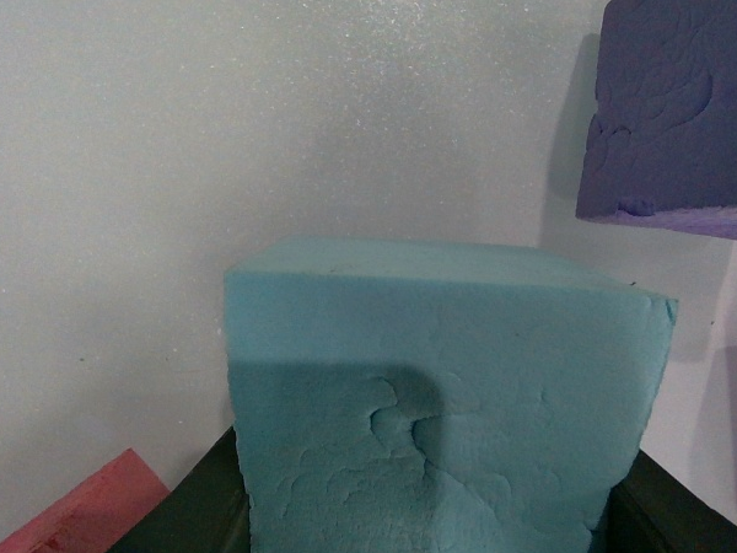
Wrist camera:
<question>Taking depth into account, what's the distance between the surface at <542, 329> and the surface at <253, 479>?</question>
<answer>45 mm</answer>
<question>depth of the surface at <576, 513></question>
<answer>68 mm</answer>
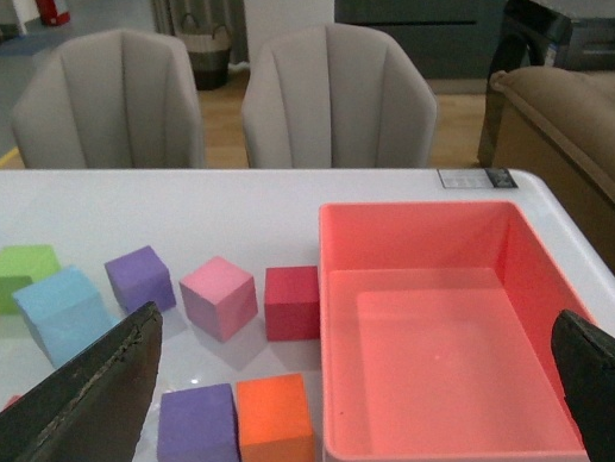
<question>Taking depth into account, what's the distance between the surface at <382, 86> and the surface at <16, 413>?</question>
<answer>1069 mm</answer>
<question>depth of the surface at <582, 118></question>
<answer>1235 mm</answer>
